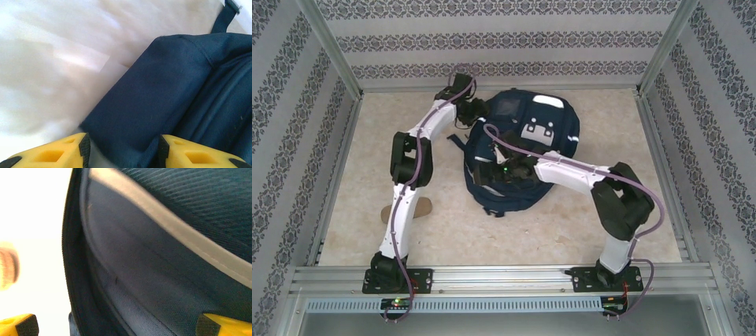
my fingertips and the bag seen at (151,283), less than 5 centimetres apart? Return a boolean.
=> true
